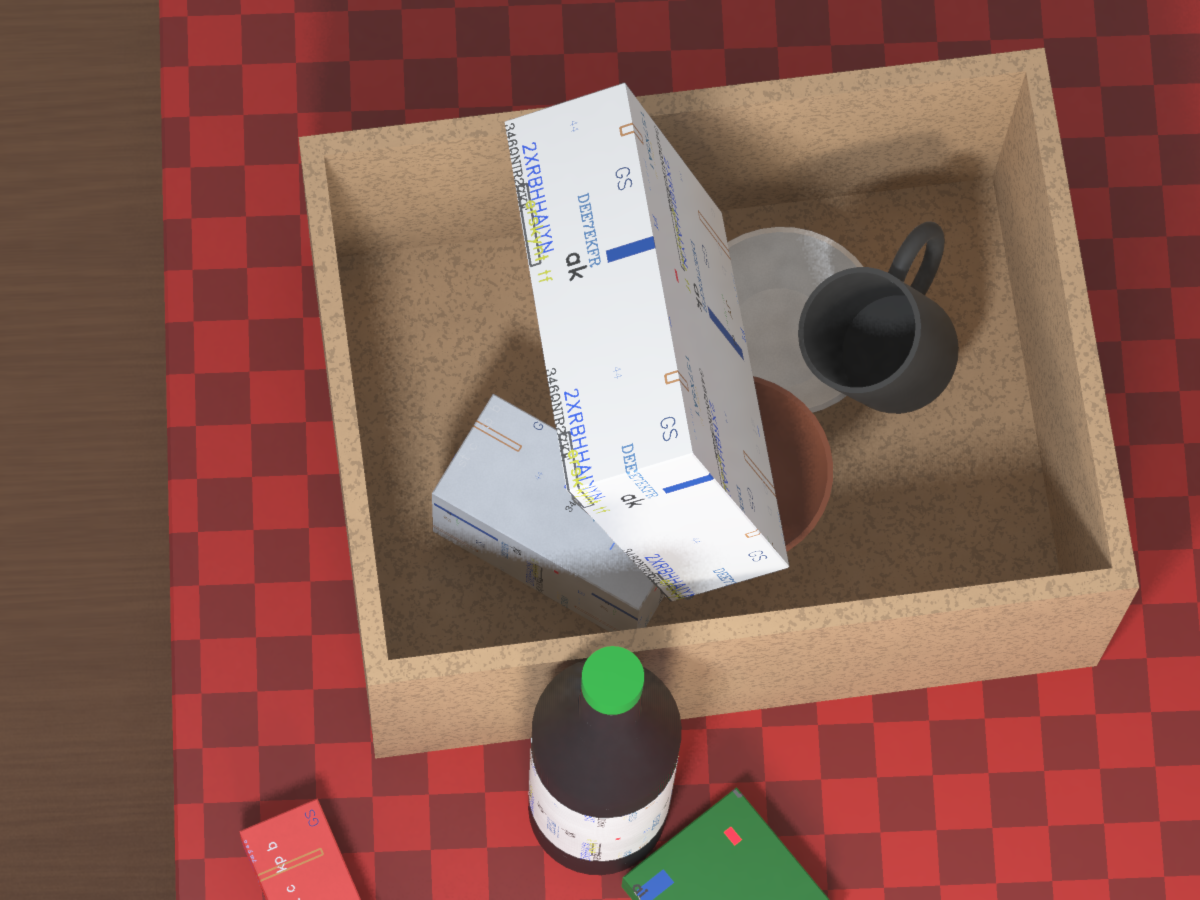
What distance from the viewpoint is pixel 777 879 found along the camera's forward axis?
2452 millimetres

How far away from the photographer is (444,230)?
100.50 inches

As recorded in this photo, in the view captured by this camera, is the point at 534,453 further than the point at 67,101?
No

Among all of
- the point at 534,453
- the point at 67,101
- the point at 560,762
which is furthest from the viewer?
the point at 67,101

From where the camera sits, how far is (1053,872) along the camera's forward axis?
2.485 metres

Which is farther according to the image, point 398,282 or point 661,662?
point 398,282

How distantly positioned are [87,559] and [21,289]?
21.4cm

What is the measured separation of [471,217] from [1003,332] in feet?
1.005

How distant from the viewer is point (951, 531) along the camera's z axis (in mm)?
2535

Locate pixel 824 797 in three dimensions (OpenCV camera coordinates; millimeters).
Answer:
(122, 190, 2494)

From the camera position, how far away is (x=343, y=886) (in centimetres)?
243.1

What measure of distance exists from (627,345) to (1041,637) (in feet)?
1.039

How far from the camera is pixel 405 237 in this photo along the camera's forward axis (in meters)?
2.555

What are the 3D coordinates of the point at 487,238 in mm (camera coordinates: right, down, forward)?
(-63, -119, 2576)

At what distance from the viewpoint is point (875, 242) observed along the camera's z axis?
8.472 feet

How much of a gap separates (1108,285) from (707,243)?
29.1 cm

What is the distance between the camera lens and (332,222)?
2514mm
